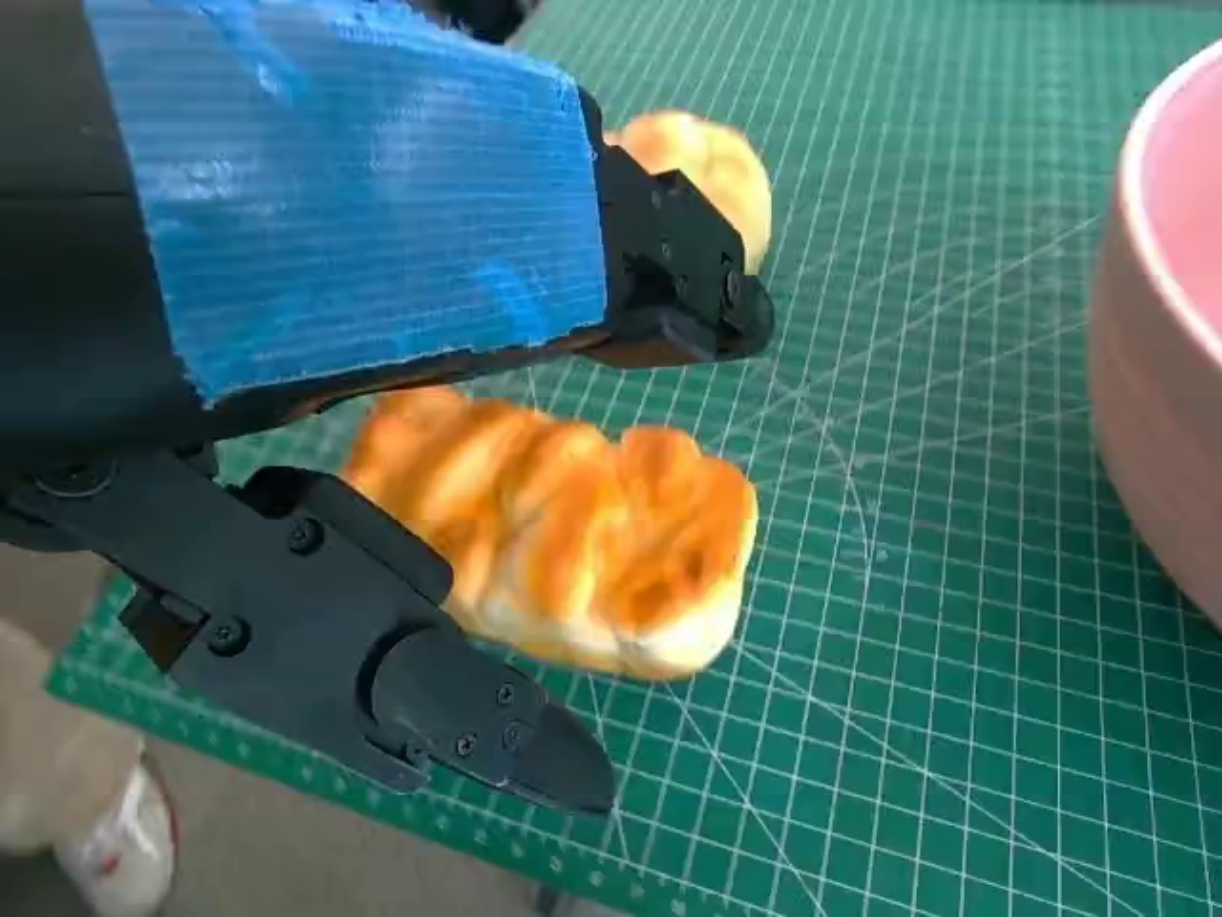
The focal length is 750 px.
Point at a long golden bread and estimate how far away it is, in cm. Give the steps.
Position in the image: (564, 537)
Endpoints: (521, 652), (563, 419)
Size in the image = √((563 − 521)² + (652 − 419)²) = 237 px
True size ≈ 5.7 cm
Depth = focal length × true size ÷ size in the image = 750 × 5.7 ÷ 237 = 18.0 cm
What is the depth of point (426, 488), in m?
0.18
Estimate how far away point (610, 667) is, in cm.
17.7
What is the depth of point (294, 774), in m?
0.19
